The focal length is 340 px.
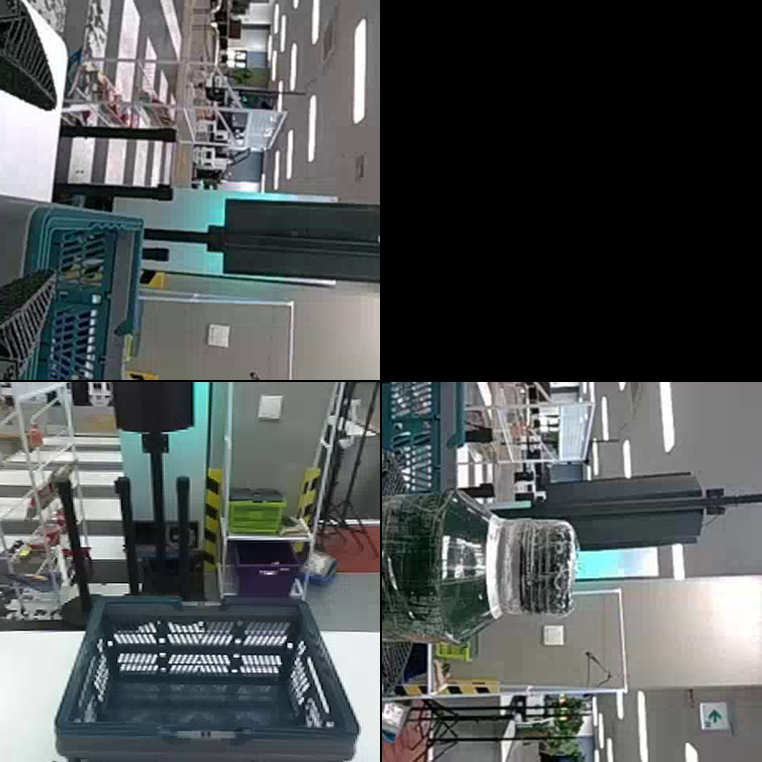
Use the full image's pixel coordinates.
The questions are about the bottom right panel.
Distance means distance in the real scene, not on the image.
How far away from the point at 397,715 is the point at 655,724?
348.6 centimetres

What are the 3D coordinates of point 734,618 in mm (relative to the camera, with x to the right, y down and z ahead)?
(997, 290, 2248)

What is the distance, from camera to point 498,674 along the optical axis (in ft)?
7.18

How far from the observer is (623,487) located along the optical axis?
5.320ft

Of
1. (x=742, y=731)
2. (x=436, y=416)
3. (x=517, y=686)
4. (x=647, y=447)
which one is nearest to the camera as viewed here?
(x=436, y=416)

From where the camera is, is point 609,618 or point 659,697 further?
point 659,697

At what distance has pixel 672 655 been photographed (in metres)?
2.21

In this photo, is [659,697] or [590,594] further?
[659,697]

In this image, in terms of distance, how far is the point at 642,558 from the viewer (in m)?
2.30

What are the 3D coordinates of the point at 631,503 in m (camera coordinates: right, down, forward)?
(0.253, -0.300, 1.530)

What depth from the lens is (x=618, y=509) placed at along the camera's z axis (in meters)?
1.54

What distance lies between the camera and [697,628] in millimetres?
2233

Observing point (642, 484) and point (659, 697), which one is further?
point (659, 697)

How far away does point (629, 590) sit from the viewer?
2.24 metres

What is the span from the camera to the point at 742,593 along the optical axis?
2.27m

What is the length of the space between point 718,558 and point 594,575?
145.7cm

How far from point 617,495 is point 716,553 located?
1962mm

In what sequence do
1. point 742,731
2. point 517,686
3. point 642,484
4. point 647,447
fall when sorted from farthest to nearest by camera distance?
point 647,447 → point 742,731 → point 517,686 → point 642,484

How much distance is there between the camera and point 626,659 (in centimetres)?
219.6

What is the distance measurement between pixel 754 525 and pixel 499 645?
2.05 meters

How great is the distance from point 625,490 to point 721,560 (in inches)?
74.42

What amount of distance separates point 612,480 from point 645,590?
2.780 ft

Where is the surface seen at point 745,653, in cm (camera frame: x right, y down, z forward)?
(105.3, 50.0, 222.7)
